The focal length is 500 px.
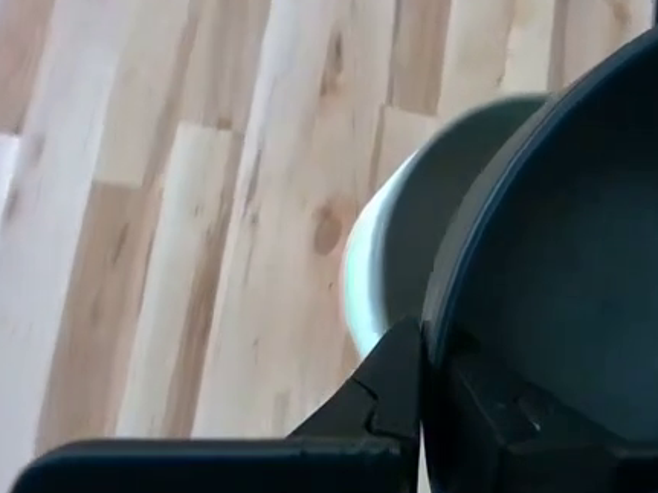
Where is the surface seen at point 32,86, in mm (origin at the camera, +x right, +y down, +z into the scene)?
(-185, -101, 336)

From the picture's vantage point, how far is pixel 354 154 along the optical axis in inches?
13.97

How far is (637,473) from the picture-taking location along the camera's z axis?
33mm

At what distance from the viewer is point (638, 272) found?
4.96 inches

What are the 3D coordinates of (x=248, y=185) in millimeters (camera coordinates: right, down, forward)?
(-53, -41, 344)

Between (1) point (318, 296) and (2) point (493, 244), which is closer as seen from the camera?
(2) point (493, 244)

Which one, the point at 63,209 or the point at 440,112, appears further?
the point at 440,112

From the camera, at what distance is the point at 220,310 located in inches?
13.08

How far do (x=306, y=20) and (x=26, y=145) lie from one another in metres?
0.201

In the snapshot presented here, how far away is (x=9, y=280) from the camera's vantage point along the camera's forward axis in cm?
32.1

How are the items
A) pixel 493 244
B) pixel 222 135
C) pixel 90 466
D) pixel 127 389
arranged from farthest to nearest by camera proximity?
1. pixel 222 135
2. pixel 127 389
3. pixel 493 244
4. pixel 90 466

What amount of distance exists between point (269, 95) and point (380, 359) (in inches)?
11.90

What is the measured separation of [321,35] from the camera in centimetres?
36.3

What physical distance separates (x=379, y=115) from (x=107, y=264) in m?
0.208

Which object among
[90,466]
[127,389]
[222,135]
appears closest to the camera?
[90,466]

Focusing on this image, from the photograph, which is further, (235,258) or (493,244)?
(235,258)

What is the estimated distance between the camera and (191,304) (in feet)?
1.085

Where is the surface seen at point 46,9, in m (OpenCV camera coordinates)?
(-0.180, -0.152, 0.343)

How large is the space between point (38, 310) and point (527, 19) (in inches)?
16.04

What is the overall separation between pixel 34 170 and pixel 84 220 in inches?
1.69

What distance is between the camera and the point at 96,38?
344 millimetres

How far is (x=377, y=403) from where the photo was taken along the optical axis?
6.7 centimetres

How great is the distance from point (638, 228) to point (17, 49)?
370mm
